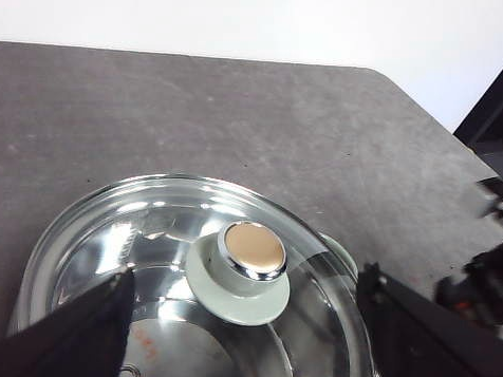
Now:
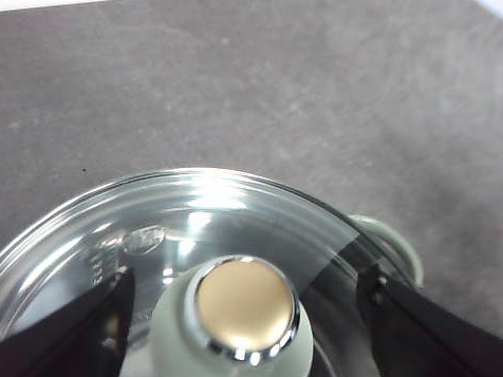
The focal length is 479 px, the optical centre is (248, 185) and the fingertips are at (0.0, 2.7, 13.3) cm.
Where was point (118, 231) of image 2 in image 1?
[142, 215]
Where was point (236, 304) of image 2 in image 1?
[249, 248]
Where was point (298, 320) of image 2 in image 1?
[284, 269]
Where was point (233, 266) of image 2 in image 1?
[247, 226]
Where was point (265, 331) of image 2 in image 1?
[265, 266]
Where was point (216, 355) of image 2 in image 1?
[235, 273]
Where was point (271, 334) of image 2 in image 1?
[268, 268]
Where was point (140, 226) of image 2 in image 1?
[159, 214]
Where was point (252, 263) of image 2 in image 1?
[260, 228]
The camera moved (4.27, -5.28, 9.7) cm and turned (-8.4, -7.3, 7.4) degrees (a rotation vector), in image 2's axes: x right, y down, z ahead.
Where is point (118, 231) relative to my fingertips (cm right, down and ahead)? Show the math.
Same point in image 1: (142, 215)
Lens distortion: small
With the camera's turn undone = (142, 215) rotated by (8.4, 7.3, -7.4) degrees = (205, 154)
Shift in x = 205 - 118 = 87 px
Pixels from centre = 205 - 248 = -43 px
Depth = (focal length × move right - pixels from centre × move ahead) / shift = (479 × 4.27 - (-43) × 9.7) / 87 = (2045.33 - (-417.1)) / 87 = 2462.43 / 87 = 28.3 cm
Right of the camera = (x - centre x) × depth / focal length = (118 - 248) × 28.3 / 479 = -7.7 cm
Down from the camera = (y - centre y) × depth / focal length = (231 - 185) × 28.3 / 479 = 2.7 cm
From the fingertips = (right, down, depth) - fingertips = (-7.7, 2.7, 28.3) - (0.0, 2.7, 13.3) = (-7.7, 0.0, 15.0) cm
Between the fingers? no
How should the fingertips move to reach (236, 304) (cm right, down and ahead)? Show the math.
Same point in image 1: (249, 248)
Lens distortion: small
With the camera's turn undone = (249, 248) rotated by (8.4, 7.3, -7.4) degrees = (314, 173)
Shift in y = 173 - 304 = -131 px
Pixels from centre = 173 - 185 = -12 px
Depth = (focal length × move down - pixels from centre × move ahead) / shift = (479 × (-5.28) - (-12) × 9.7) / (-131) = (-2529.12 - (-116.4)) / (-131) = -2412.72 / (-131) = 18.4 cm
Right of the camera = (x - centre x) × depth / focal length = (236 - 248) × 18.4 / 479 = -0.5 cm
Down from the camera = (y - centre y) × depth / focal length = (304 - 185) × 18.4 / 479 = 4.6 cm
From the fingertips = (right, down, depth) - fingertips = (-0.5, 4.6, 18.4) - (0.0, 2.7, 13.3) = (-0.5, 1.9, 5.1) cm
Between the fingers? no
